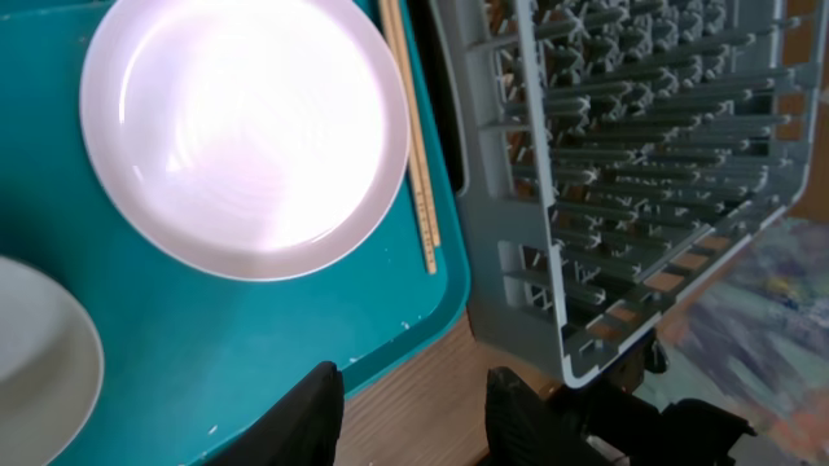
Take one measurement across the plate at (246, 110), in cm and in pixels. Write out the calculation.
Real span ≈ 18.4 cm
Edges: (84, 140), (408, 140)
Span in pixels = 408 - 84 = 324 px
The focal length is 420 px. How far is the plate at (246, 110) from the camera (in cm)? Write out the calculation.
Depth = focal length · real span / span in pixels = 420 · 18.4 / 324 = 23.9 cm
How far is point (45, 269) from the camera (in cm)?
21.9
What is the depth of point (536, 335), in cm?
33.2
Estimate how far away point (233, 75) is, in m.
0.248
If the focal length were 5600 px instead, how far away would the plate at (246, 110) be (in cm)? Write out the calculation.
Depth = focal length · real span / span in pixels = 5600 · 18.4 / 324 = 318.0 cm
